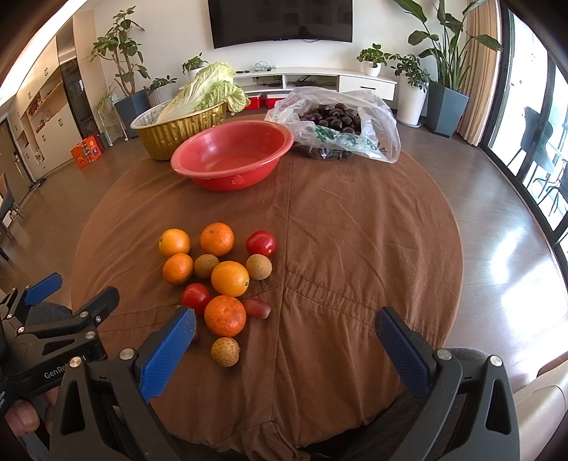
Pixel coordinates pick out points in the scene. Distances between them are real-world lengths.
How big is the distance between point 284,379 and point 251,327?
5.8 centimetres

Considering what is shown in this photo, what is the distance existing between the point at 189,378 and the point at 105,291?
0.107 meters

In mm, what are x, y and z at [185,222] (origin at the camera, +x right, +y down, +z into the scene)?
(-138, -34, 281)

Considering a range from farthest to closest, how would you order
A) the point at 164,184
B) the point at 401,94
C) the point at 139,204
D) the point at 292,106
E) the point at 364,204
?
the point at 401,94
the point at 292,106
the point at 164,184
the point at 139,204
the point at 364,204

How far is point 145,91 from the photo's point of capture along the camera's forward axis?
1537 millimetres

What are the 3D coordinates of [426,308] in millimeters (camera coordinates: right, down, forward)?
(150, 66, 189)

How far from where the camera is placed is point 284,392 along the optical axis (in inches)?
5.97

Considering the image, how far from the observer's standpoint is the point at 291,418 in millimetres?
137

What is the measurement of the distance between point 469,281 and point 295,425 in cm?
101.4

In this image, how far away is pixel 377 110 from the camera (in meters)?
0.327

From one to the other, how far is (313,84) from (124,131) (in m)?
2.260

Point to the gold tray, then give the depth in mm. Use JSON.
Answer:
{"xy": [177, 131], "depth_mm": 345}

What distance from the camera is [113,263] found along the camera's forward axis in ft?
0.792

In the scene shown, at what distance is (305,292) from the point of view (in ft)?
0.693

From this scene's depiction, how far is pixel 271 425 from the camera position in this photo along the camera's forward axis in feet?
0.430

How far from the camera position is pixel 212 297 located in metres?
0.209

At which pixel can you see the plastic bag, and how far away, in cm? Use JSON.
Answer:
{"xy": [337, 124], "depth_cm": 38.6}

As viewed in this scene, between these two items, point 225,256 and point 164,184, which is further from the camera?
point 164,184

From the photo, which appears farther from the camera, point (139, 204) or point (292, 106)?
point (292, 106)
